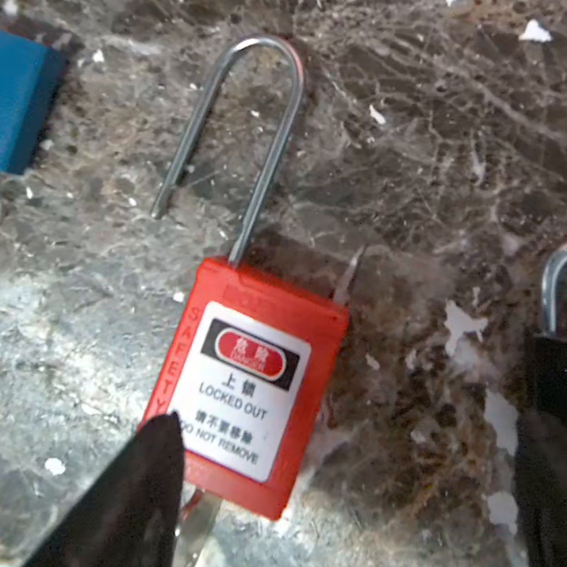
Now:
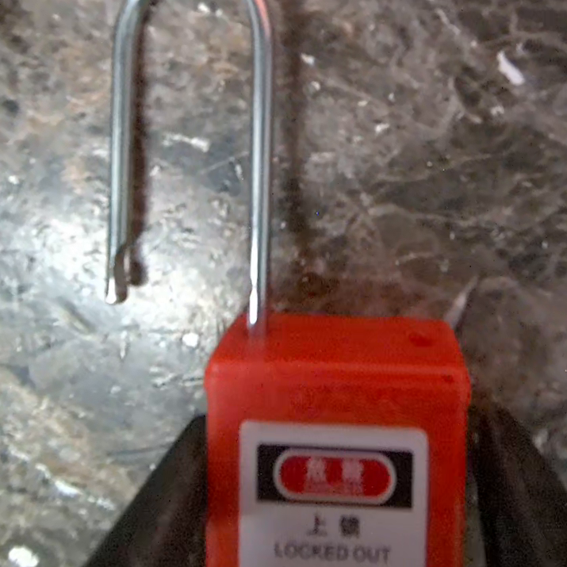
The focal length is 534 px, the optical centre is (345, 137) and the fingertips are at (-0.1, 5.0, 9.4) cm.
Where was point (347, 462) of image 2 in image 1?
[260, 348]
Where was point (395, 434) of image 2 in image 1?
[293, 341]
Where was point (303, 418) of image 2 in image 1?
[243, 312]
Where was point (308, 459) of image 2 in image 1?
[239, 337]
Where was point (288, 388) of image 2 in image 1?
[240, 292]
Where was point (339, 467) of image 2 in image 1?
[255, 349]
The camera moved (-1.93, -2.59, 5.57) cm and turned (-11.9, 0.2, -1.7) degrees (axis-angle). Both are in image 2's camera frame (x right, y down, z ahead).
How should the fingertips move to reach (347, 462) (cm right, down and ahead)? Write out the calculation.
In image 1: (260, 348)
Lens distortion: small
Corrected for the turn = (260, 348) rotated by (11.9, -0.2, 1.7) degrees = (259, 226)
Parallax in y = 226 − 462 = -236 px
Pixels from centre = 226 − 137 = 89 px
Depth = (focal length × move down − pixels from centre × move ahead) / parallax = (534 × (-2.59) − 89 × 5.57) / (-236) = (-1383.06 − 495.73) / (-236) = -1878.79 / (-236) = 8.0 cm
Right of the camera ≈ 0.0 cm
Down from the camera ≈ 4.5 cm
Offset = (right, down, depth) − fingertips = (0.0, 4.5, 8.0) − (-0.1, 5.0, 9.4) = (0.1, -0.5, -1.4) cm
Would the fingertips close on that exact spot? maybe
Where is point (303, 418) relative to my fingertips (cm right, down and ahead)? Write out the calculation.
In image 1: (243, 312)
Lens distortion: small
Corrected for the turn = (243, 312) rotated by (11.9, -0.2, 1.7) degrees = (242, 193)
Parallax in y = 193 − 418 = -225 px
Pixels from centre = 193 − 137 = 56 px
Depth = (focal length × move down − pixels from centre × move ahead) / parallax = (534 × (-2.59) − 56 × 5.57) / (-225) = (-1383.06 − 311.92) / (-225) = -1694.98 / (-225) = 7.5 cm
Right of the camera ≈ -0.6 cm
Down from the camera ≈ 3.7 cm
Offset = (right, down, depth) − fingertips = (-0.6, 3.7, 7.5) − (-0.1, 5.0, 9.4) = (-0.5, -1.3, -1.9) cm
Would the fingertips close on that exact spot? no
